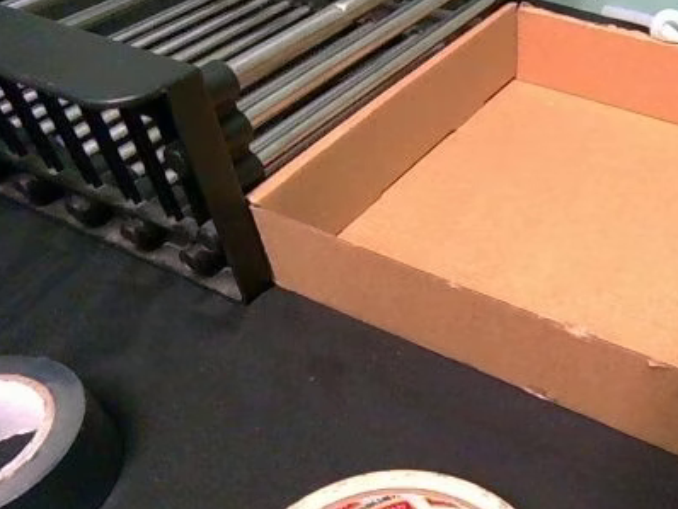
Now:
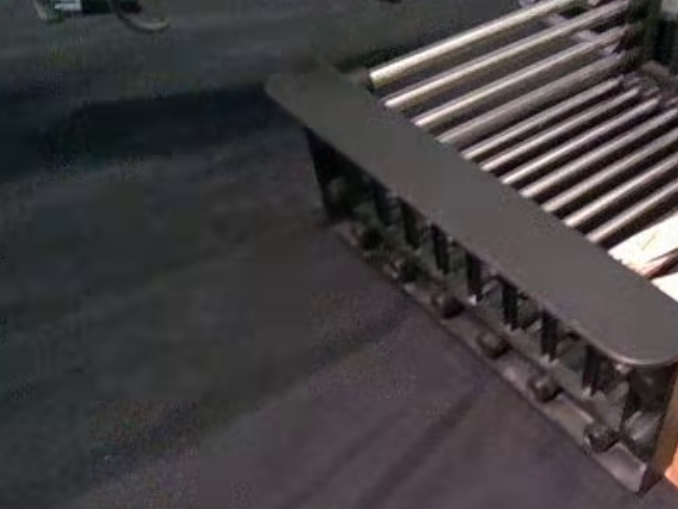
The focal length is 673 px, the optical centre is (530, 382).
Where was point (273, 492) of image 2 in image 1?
out of view
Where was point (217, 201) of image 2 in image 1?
out of view
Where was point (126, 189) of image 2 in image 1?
out of view
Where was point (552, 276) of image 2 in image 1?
[33, 57]
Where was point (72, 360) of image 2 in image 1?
out of view
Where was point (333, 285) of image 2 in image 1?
out of view
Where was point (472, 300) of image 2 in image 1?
[52, 171]
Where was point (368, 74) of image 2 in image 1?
out of view
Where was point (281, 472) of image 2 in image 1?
out of view
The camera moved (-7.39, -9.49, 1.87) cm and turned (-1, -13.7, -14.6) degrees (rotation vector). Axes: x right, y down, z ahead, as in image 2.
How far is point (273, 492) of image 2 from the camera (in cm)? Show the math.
In image 1: out of view, so can't triangulate
Depth ≈ 25.3 cm
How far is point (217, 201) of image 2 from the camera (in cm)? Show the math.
In image 1: out of view, so can't triangulate
Depth ≈ 36.6 cm
